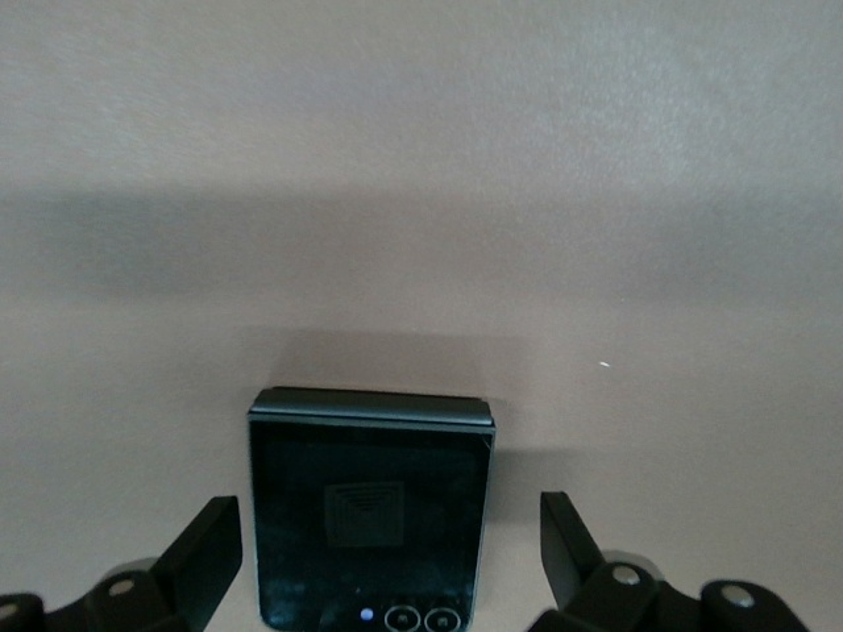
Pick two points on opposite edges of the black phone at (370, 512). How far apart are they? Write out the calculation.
Actual size: about 6.7 cm
Edge pixels: (254, 507), (482, 518)
Size in the image = sqrt((482 - 254)^2 + (518 - 507)^2) = 228 px
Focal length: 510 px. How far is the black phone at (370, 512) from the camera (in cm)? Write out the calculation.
Depth = focal length * actual size / size in the image = 510 * 6.7 / 228 = 15.0 cm
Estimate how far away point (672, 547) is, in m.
0.176
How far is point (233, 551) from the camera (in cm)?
14.4
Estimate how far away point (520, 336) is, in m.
0.155
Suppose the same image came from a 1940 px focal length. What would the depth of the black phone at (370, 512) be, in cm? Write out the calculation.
Depth = focal length * actual size / size in the image = 1940 * 6.7 / 228 = 57.0 cm
